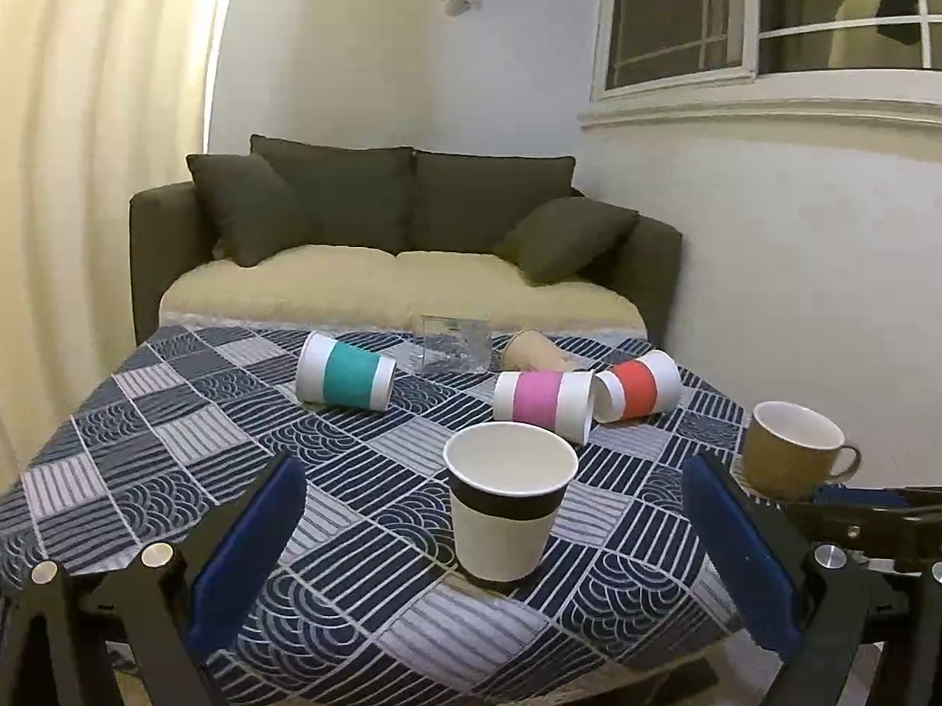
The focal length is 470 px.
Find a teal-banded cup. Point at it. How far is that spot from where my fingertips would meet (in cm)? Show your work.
Where the fingertips would meet: at (496, 449), depth ≈ 13.1 cm
Teal-banded cup: at (335, 371), depth ≈ 43.3 cm
Forward = object depth - fingertip depth = 43.3 - 13.1 = 30.2 cm
Right of the fingertips ≈ -15.5 cm
Down from the fingertips ≈ 0.8 cm
Total distance = sqrt(forward^2 + right^2 + down^2) = sqrt(30.2^2 + (-15.5)^2 + 0.8^2) = 34.0 cm
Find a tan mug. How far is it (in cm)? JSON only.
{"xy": [792, 447], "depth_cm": 34.2}
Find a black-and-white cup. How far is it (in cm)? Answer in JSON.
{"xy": [509, 478], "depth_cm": 24.5}
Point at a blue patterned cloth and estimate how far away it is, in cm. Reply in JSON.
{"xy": [369, 623], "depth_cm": 22.5}
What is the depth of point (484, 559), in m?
0.254
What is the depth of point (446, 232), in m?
1.459
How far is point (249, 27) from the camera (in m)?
1.236
